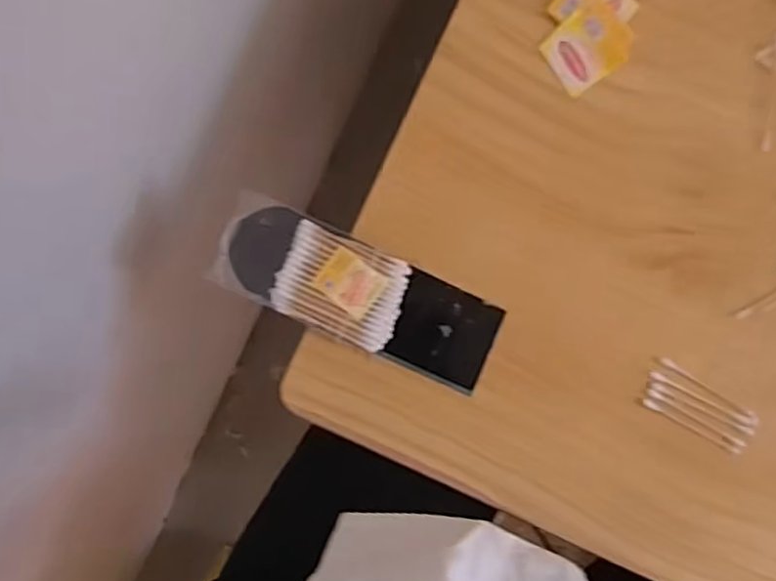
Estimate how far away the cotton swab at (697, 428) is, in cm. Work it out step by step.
Edges: (642, 403), (743, 449)
True span ≈ 7.1 cm
Span in the image = √((743 - 642)² + (449 - 403)²) = 111 px
Focal length ≈ 670 px
Distance = focal length × true span / span in the image = 670 × 7.1 / 111 = 42.9 cm
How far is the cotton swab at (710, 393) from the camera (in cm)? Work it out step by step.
Edges: (658, 359), (749, 417)
True span ≈ 6.9 cm
Span in the image = √((749 - 658)² + (417 - 359)²) = 108 px
Distance = focal length × true span / span in the image = 670 × 6.9 / 108 = 42.8 cm
